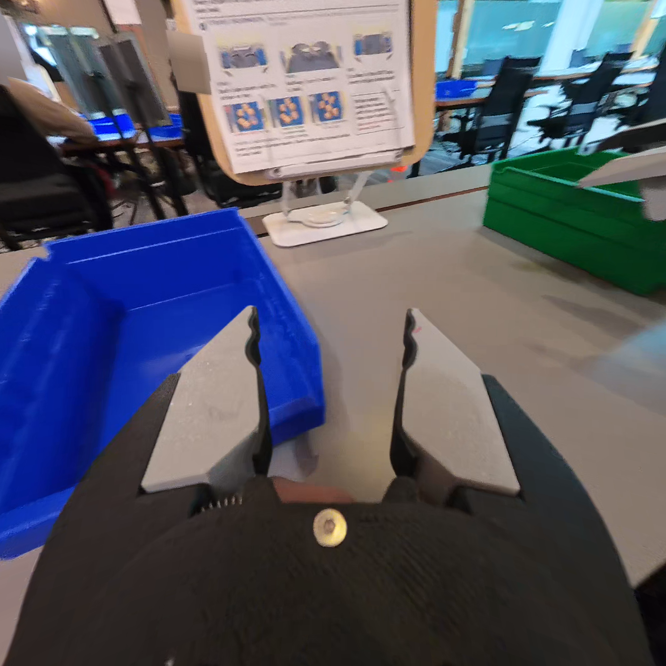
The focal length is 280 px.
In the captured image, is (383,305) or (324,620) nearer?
(324,620)

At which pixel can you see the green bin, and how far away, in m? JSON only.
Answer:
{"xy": [562, 223], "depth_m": 0.400}

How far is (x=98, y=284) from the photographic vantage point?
0.346m

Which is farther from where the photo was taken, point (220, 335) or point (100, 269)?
point (100, 269)

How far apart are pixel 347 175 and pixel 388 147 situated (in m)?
3.561

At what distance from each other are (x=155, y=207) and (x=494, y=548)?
278.8 centimetres

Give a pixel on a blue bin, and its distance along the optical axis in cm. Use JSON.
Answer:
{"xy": [151, 324], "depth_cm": 35.6}

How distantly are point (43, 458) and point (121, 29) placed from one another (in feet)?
16.724

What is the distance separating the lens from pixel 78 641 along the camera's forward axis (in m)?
0.038

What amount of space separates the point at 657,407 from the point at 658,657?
0.672 ft

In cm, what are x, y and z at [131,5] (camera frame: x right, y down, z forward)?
(-218.9, -357.2, 304.3)

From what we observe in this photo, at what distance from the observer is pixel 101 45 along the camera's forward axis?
1164mm

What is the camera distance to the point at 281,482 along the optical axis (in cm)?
20.9

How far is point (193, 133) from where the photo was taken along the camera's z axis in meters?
1.582

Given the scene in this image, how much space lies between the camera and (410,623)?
0.130 ft

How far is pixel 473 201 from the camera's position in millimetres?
618

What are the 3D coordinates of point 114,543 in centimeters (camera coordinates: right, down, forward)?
(-4.0, 3.8, 5.1)

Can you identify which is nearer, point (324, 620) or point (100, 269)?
point (324, 620)

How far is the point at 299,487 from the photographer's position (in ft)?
0.678
